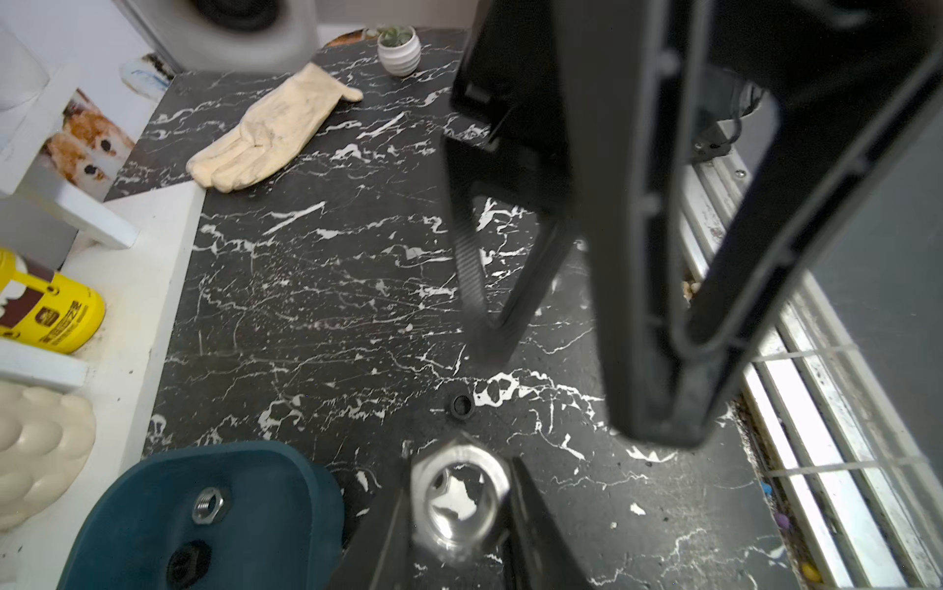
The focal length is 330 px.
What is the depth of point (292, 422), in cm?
28.9
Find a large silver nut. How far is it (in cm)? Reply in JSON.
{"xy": [457, 539], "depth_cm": 8.0}
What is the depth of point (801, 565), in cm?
21.8
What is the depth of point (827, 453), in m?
0.235
